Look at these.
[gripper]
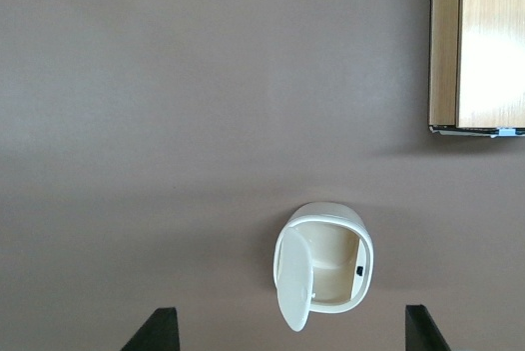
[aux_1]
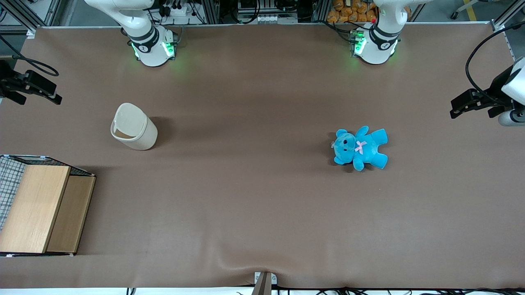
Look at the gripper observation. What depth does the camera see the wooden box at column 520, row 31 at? 45.1 centimeters
